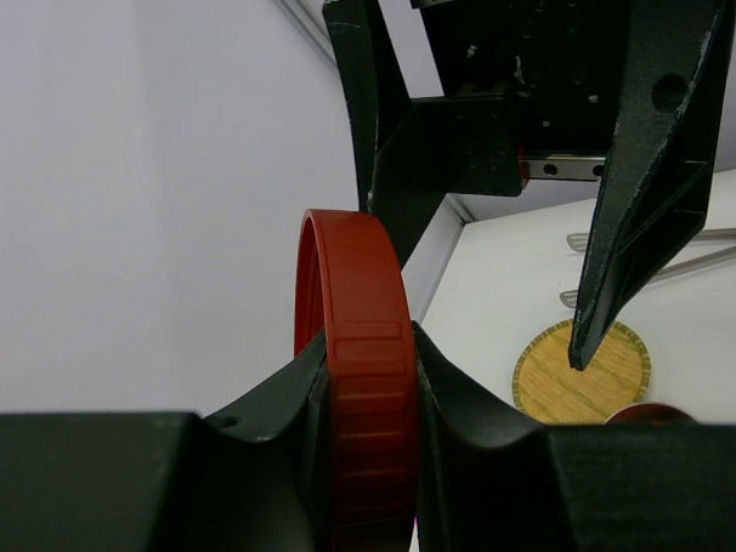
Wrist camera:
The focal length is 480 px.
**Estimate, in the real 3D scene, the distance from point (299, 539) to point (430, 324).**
33.0 inches.

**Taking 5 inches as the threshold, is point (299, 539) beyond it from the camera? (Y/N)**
N.

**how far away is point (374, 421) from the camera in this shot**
4.0 inches.

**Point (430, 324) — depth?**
35.5 inches.

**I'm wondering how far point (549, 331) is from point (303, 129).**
20.4 inches.

